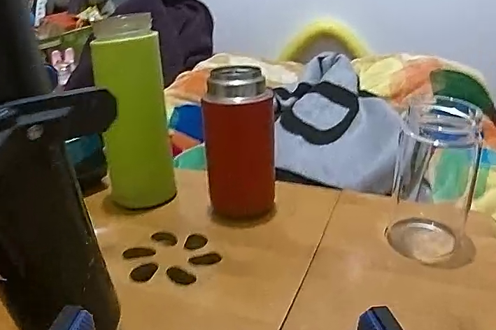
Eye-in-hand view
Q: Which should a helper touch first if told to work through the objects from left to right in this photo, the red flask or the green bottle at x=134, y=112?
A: the green bottle
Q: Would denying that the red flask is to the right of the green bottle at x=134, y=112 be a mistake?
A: yes
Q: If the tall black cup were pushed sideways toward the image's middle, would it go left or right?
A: right
